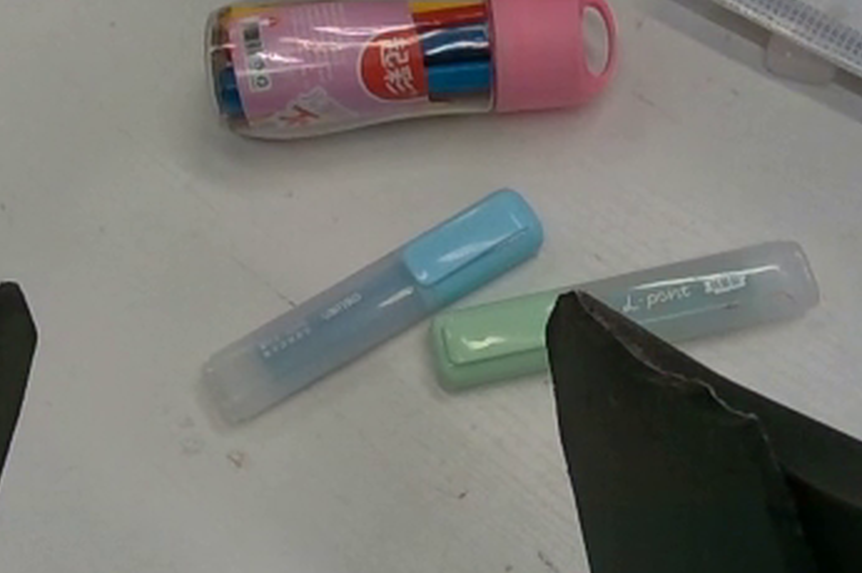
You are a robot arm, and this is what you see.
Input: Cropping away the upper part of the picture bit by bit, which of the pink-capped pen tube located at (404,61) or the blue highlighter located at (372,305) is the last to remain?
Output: The blue highlighter.
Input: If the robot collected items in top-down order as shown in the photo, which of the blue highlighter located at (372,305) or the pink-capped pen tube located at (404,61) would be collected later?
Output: The blue highlighter.
